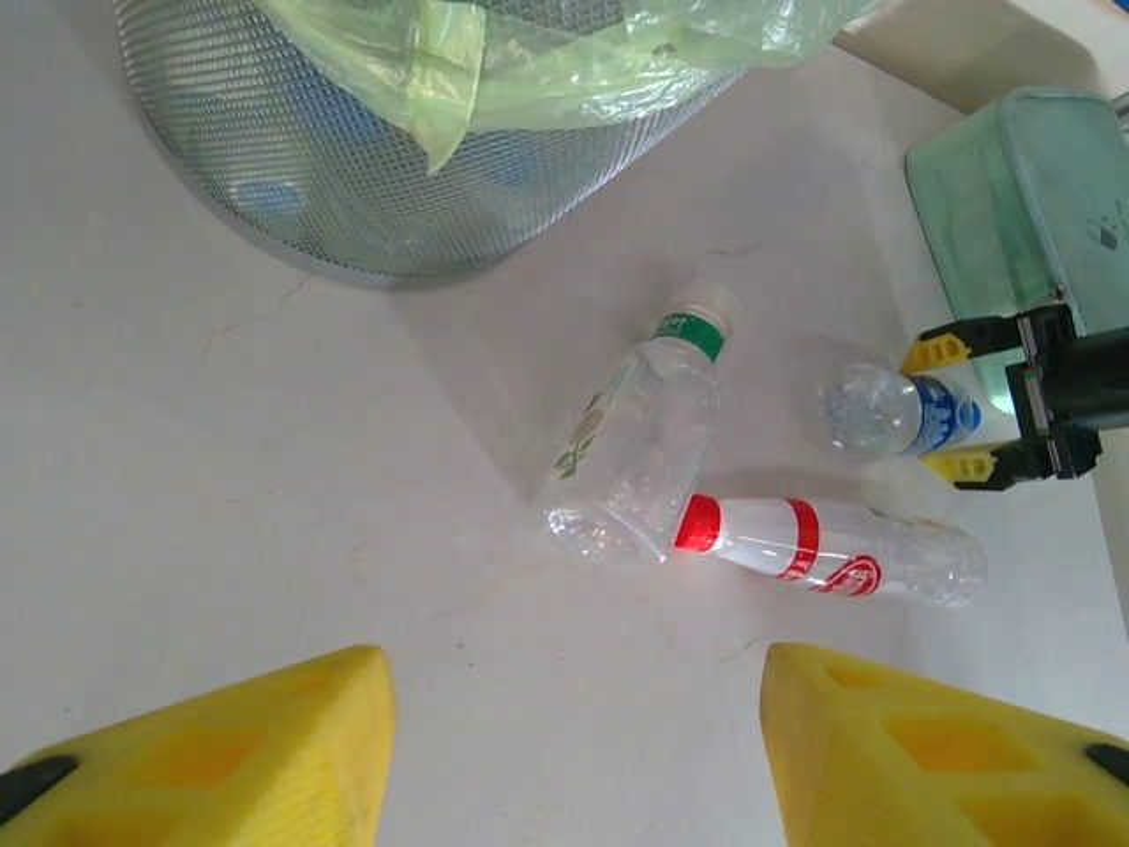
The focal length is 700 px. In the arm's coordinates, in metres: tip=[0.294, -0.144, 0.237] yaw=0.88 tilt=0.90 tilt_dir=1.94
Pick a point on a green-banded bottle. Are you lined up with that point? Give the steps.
Green-banded bottle: at (639, 443)
Where the gripper would land if it went straight down: (287, 653)
Gap right in the image ≈ 0.141 m
Gap up in the image ≈ 0.093 m
Image right, in the arm's axes = (cos(yaw), sin(yaw)) = (cos(0.88), sin(0.88)) = (0.637, 0.771)
Image up, in the arm's axes = (-sin(yaw), cos(yaw)) = (-0.771, 0.637)
Move = gap right * image right + gap up * image up = 0.141 * (0.637, 0.771) + 0.093 * (-0.771, 0.637) = (0.018, 0.168) m
New position = tip + move = (0.294, -0.144) + (0.018, 0.168) = (0.312, 0.024) m
Distance to move = sqrt(0.018^2 + 0.168^2) = 0.169 m
Lined up (within 0.02 m)? 0.169 >= 0.02, so no
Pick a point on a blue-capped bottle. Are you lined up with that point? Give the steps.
Blue-capped bottle: at (874, 410)
Where the gripper would land if it went straight down: (287, 653)
Gap right in the image ≈ 0.321 m
Gap up in the image ≈ 0.138 m
Image right, in the arm's axes = (cos(yaw), sin(yaw)) = (cos(0.88), sin(0.88)) = (0.637, 0.771)
Image up, in the arm's axes = (-sin(yaw), cos(yaw)) = (-0.771, 0.637)
Move = gap right * image right + gap up * image up = 0.321 * (0.637, 0.771) + 0.138 * (-0.771, 0.637) = (0.098, 0.335) m
New position = tip + move = (0.294, -0.144) + (0.098, 0.335) = (0.392, 0.191) m
Distance to move = sqrt(0.098^2 + 0.335^2) = 0.349 m
Lined up (within 0.02 m)? 0.349 >= 0.02, so no
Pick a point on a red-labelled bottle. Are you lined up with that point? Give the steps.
Red-labelled bottle: at (819, 547)
Where the gripper would land if it went straight down: (287, 653)
Gap right in the image ≈ 0.259 m
Gap up in the image ≈ 0.051 m
Image right, in the arm's axes = (cos(yaw), sin(yaw)) = (cos(0.88), sin(0.88)) = (0.637, 0.771)
Image up, in the arm's axes = (-sin(yaw), cos(yaw)) = (-0.771, 0.637)
Move = gap right * image right + gap up * image up = 0.259 * (0.637, 0.771) + 0.051 * (-0.771, 0.637) = (0.126, 0.232) m
New position = tip + move = (0.294, -0.144) + (0.126, 0.232) = (0.420, 0.088) m
Distance to move = sqrt(0.126^2 + 0.232^2) = 0.264 m
Lined up (within 0.02 m)? 0.264 >= 0.02, so no
